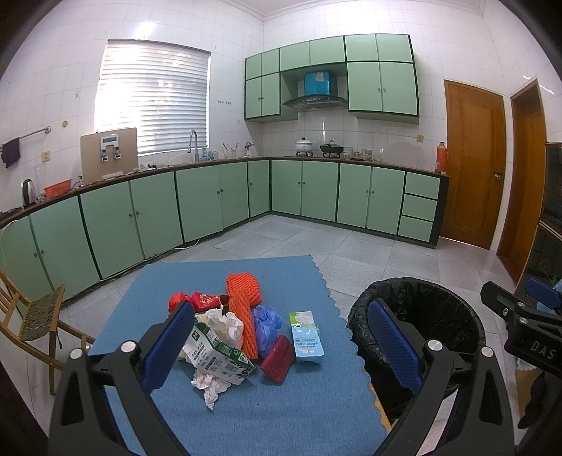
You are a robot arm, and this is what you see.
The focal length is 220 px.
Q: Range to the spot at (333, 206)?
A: approximately 7.7 feet
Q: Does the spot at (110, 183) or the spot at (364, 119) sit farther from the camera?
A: the spot at (364, 119)
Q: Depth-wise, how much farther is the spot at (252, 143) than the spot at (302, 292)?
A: approximately 8.0 feet
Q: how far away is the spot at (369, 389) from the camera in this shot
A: approximately 0.9 feet
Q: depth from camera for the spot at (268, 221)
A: approximately 8.6 feet
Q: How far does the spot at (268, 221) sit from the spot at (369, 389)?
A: approximately 7.9 feet
